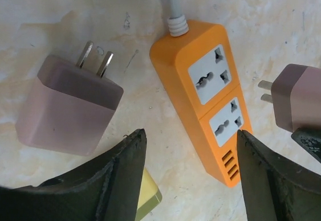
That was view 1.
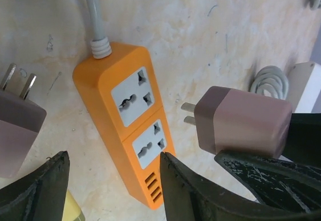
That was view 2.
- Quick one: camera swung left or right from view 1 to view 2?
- Right.
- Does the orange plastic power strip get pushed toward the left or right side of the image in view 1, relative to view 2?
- Right.
